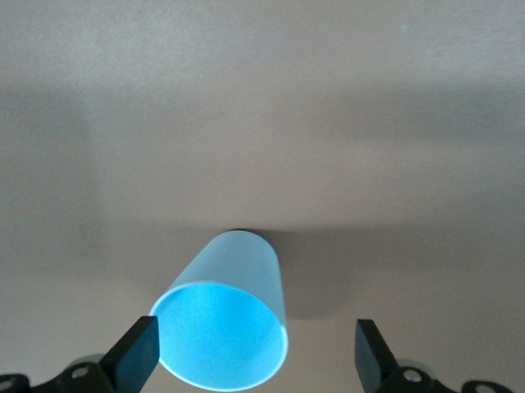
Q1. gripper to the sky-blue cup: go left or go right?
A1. left

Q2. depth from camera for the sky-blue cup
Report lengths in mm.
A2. 236

